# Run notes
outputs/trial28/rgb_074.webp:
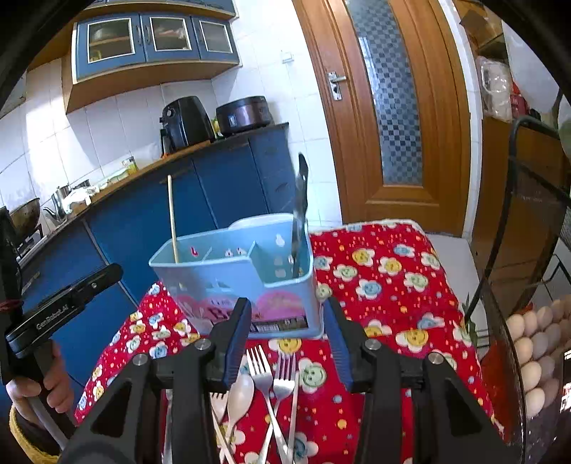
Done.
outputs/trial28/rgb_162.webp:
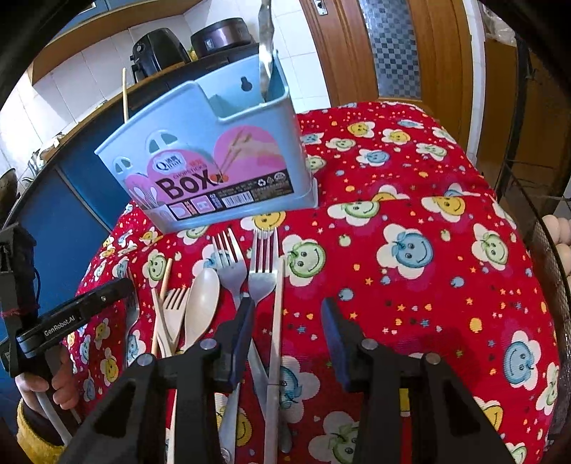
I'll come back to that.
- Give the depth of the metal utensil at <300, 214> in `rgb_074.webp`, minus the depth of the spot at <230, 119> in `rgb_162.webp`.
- 92 mm
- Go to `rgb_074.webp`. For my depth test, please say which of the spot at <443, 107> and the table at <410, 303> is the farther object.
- The spot at <443, 107>
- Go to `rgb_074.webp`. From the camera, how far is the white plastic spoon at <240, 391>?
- 203 mm
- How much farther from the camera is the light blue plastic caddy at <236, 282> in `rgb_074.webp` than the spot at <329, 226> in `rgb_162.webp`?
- 54 mm
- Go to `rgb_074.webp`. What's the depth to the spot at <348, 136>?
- 1129 mm
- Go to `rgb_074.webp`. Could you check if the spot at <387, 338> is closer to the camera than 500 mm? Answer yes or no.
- Yes
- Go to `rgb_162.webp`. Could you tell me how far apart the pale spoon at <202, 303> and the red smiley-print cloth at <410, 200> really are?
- 178 mm
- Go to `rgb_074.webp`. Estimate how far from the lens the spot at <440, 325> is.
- 201 mm
